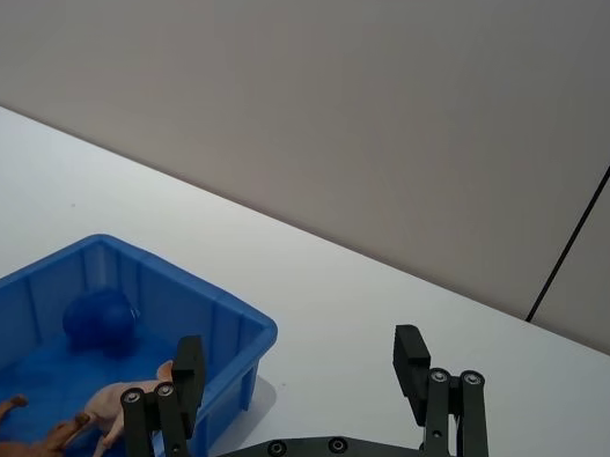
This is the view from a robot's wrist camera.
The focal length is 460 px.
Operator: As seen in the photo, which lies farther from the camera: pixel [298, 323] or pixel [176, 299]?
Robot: Pixel [298, 323].
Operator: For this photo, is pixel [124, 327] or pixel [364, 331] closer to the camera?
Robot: Pixel [124, 327].
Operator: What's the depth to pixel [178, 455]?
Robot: About 12.1 cm.
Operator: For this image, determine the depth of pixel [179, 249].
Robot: About 48.0 cm.
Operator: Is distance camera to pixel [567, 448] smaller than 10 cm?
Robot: No.
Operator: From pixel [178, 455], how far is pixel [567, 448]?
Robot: About 33.4 cm.
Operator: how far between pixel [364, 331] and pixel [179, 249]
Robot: About 20.9 cm.
